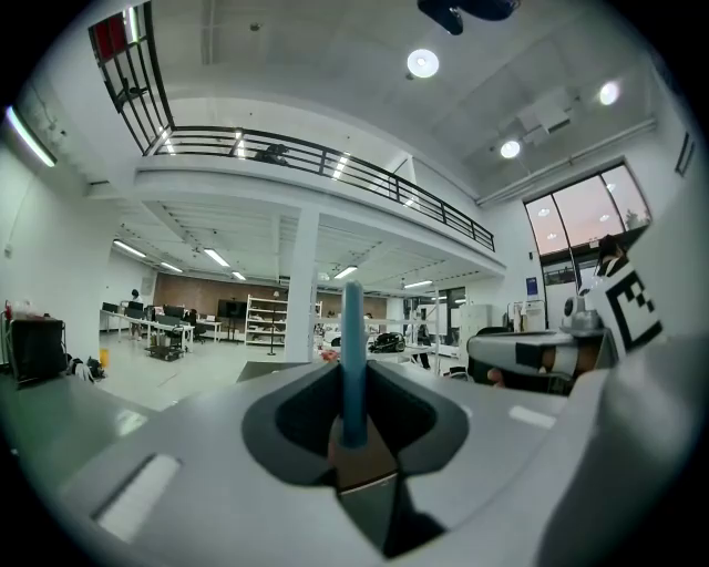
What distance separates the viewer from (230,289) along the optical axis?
559.1 cm

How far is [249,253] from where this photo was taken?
375.6cm

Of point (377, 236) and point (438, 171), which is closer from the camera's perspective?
point (377, 236)

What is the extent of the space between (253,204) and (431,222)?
2483 millimetres

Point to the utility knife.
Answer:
[351, 360]

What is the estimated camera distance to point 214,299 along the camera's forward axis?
5271 millimetres

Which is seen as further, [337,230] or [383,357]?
[337,230]

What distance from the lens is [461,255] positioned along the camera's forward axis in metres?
2.818

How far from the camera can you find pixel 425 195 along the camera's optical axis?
294.6cm

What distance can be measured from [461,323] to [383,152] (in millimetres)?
5653

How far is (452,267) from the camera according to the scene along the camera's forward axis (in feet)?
14.231

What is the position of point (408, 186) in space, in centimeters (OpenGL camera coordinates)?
(110.0, 190.4, -291.5)

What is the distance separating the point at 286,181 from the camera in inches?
63.08

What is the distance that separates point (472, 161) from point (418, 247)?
168.69 inches

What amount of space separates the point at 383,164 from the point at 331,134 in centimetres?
182.1

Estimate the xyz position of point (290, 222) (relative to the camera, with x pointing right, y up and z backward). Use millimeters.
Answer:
(-965, 971, -2459)

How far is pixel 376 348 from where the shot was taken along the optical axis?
205.5 centimetres

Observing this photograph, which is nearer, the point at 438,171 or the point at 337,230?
the point at 337,230
